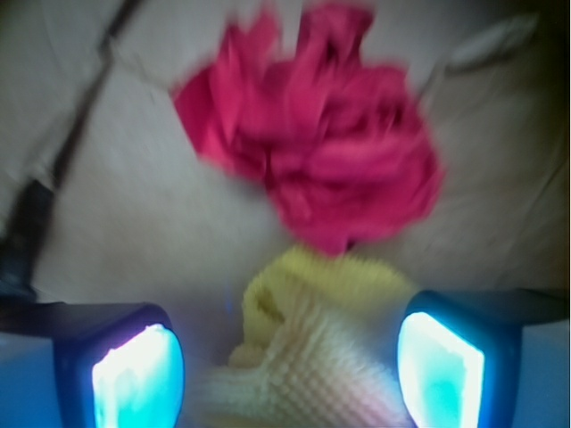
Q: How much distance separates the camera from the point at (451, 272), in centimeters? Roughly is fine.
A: Roughly 10 cm
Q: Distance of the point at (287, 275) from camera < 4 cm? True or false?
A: False
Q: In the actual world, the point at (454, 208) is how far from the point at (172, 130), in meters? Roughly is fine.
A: Roughly 0.10 m
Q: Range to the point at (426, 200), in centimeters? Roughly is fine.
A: Roughly 7 cm
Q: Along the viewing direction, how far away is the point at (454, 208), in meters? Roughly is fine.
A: Roughly 0.09 m
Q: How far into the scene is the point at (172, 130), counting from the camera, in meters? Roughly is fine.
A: Roughly 0.10 m
